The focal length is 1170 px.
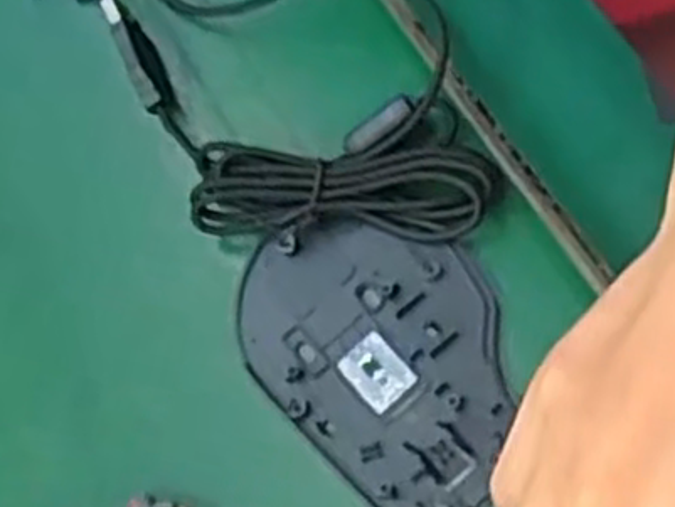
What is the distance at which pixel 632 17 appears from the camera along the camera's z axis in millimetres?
1079

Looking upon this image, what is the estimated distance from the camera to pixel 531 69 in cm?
39.0

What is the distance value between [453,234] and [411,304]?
2.6 centimetres

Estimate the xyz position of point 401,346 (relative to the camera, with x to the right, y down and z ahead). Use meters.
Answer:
(0.020, 0.029, 0.368)

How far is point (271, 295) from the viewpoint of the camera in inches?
15.28

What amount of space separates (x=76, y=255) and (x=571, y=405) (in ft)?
0.705

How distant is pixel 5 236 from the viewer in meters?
0.446

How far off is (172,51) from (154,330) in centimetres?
10.2

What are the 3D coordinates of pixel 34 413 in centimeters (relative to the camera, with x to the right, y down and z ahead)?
(-9.9, 5.2, 41.4)

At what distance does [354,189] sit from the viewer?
382 mm

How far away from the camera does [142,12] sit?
1.455 ft

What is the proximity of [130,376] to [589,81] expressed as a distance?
18.2 centimetres

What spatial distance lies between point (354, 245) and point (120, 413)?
0.095 metres

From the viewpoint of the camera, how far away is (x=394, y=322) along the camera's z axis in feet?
1.216

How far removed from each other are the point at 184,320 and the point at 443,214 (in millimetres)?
98

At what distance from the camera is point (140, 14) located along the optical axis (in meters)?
0.443

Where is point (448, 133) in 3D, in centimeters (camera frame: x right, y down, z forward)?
(3.7, -4.0, 39.0)

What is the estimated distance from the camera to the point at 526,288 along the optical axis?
1.195 ft
